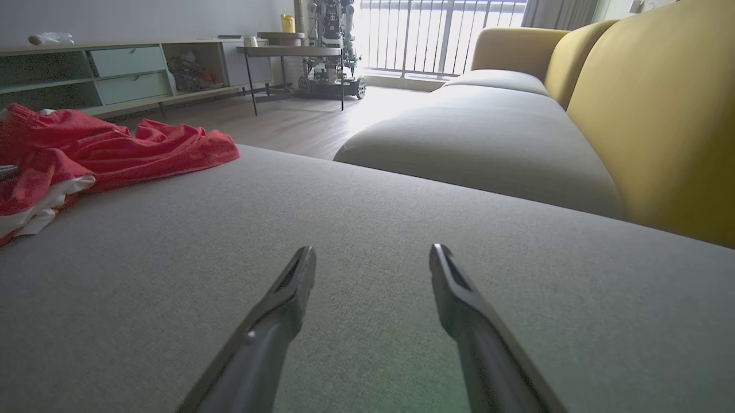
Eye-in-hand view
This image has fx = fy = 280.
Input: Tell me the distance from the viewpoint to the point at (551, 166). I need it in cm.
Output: 51.7 cm
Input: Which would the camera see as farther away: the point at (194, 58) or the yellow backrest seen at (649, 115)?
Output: The point at (194, 58)
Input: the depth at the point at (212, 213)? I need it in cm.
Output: 27.9 cm
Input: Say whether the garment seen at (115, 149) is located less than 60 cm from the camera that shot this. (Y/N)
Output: Y
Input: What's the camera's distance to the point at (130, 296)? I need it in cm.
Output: 19.1 cm
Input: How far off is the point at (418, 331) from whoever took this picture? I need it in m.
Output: 0.171 m
